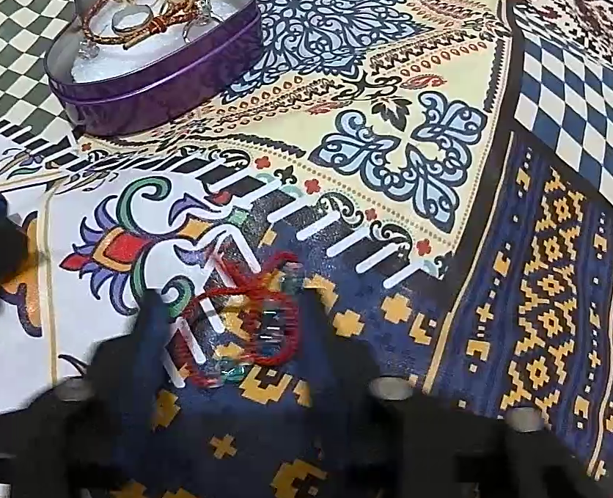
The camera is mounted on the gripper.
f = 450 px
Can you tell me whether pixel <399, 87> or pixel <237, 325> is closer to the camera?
Pixel <237, 325>.
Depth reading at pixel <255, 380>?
Around 11.2 cm.
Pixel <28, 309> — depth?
Around 11.3 cm.
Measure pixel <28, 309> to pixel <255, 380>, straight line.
Around 6.9 cm.
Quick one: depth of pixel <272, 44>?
Around 20.8 cm.
